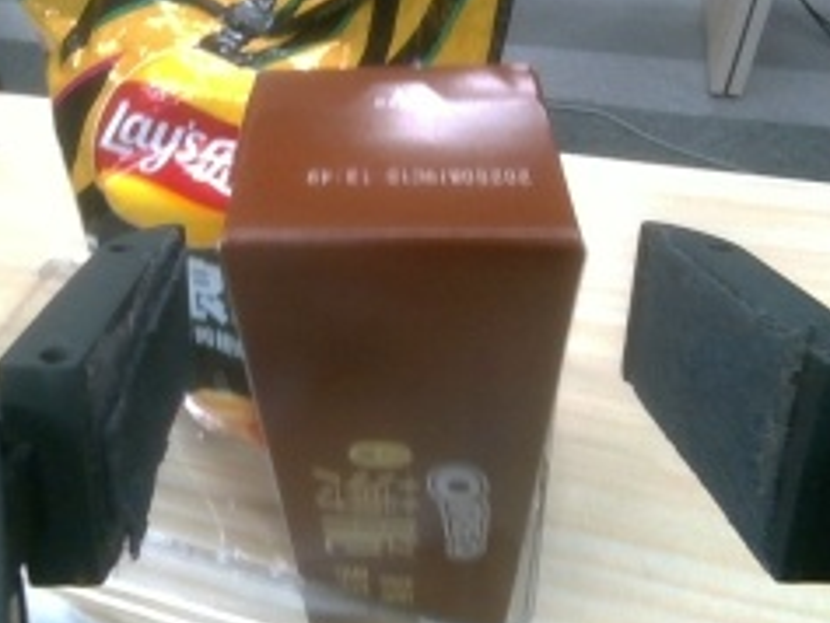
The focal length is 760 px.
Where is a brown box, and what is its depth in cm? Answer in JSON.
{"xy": [400, 250], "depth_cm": 10.8}
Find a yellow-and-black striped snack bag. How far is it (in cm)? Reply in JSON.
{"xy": [169, 12], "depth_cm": 20.2}
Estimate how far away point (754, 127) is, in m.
1.475
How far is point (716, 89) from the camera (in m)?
1.549
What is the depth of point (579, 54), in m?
1.705
